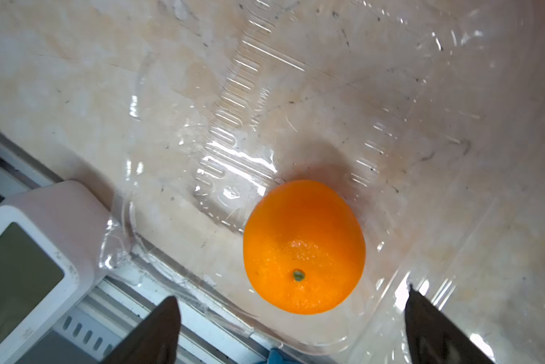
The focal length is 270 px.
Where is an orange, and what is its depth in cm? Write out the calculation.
Pixel: (304, 236)
Edges: (258, 204), (348, 294)
Size in the image = sqrt((348 - 258)^2 + (294 - 204)^2) = 127 px
Physical size ≈ 7.2 cm
Depth = focal length * physical size / size in the image = 270 * 7.2 / 127 = 15.3 cm
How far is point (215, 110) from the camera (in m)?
0.19
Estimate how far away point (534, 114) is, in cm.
16.6
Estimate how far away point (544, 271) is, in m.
0.19
